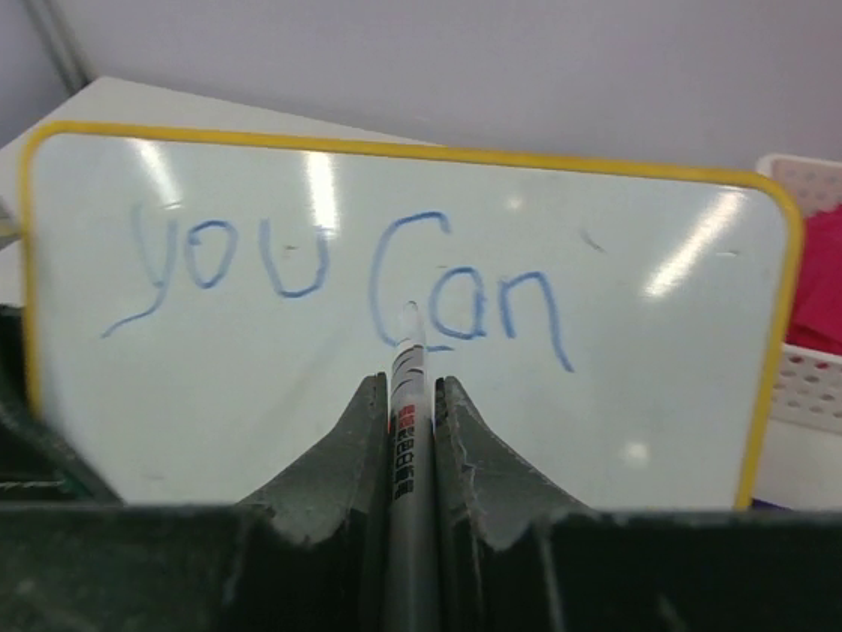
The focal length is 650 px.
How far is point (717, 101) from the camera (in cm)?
56.2
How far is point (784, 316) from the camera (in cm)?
26.6
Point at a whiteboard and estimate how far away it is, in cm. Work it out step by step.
Location: (230, 252)
Edge pixels: (27, 306), (777, 359)
Apparent size = √((777 − 27)² + (359 − 306)²) = 752 px
True size ≈ 35.3 cm
Distance from the camera = focal length × true size / apparent size = 650 × 35.3 / 752 = 30.5 cm
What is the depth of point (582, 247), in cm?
27.6
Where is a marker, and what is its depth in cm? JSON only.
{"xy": [412, 494], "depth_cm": 10.2}
